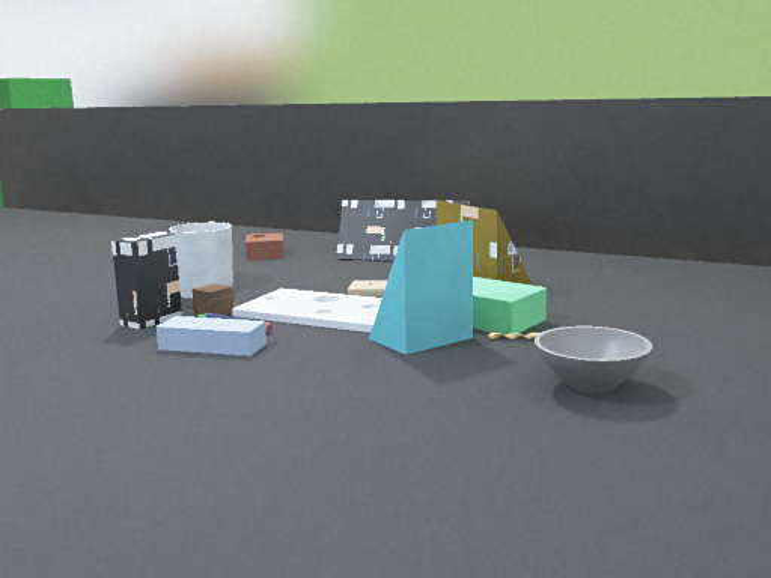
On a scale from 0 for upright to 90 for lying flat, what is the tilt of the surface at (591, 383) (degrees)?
43 deg
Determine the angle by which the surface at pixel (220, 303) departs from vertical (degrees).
0 deg
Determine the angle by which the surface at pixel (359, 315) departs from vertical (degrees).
89 deg
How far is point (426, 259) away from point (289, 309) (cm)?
20 cm
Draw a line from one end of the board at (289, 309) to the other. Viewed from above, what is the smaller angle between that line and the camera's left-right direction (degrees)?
25 deg
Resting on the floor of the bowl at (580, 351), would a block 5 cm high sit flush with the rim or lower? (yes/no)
No
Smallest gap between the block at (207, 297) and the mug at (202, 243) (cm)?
5 cm
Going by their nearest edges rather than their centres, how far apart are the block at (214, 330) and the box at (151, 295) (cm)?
6 cm
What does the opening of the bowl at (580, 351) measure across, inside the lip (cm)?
8 cm
